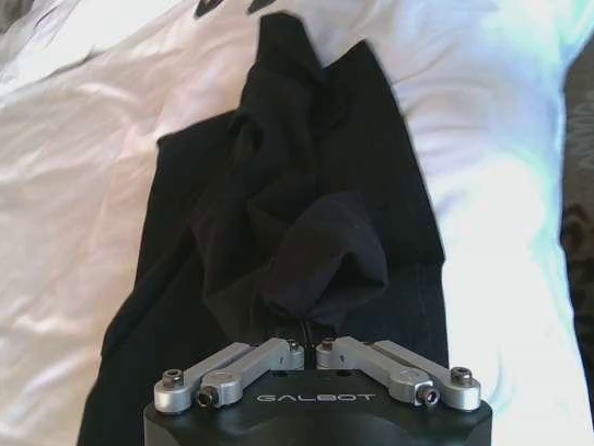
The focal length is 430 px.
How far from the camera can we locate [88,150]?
72.5 cm

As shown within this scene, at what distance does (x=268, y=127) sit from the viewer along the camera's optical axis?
1.427ft

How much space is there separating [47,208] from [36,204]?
4.4 centimetres

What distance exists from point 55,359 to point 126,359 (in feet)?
0.467

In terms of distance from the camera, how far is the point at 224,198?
1.206 ft

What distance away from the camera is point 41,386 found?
1.302 feet

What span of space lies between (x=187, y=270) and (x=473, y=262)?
0.235 m

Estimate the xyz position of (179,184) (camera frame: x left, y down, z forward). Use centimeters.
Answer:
(13.1, -4.3, 48.1)

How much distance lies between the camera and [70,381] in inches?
15.15

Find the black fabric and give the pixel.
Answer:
[322,266]

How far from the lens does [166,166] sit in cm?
50.7

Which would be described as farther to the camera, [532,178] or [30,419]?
[532,178]

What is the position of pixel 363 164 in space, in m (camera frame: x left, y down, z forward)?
(-0.058, -0.050, 0.378)

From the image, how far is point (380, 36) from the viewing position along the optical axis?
1.629 ft

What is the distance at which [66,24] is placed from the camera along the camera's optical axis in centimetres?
102.7

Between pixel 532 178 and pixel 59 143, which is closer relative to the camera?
pixel 532 178

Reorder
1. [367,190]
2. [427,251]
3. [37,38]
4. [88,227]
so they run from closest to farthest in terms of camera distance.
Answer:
[427,251] → [367,190] → [88,227] → [37,38]

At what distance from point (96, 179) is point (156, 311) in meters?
0.386
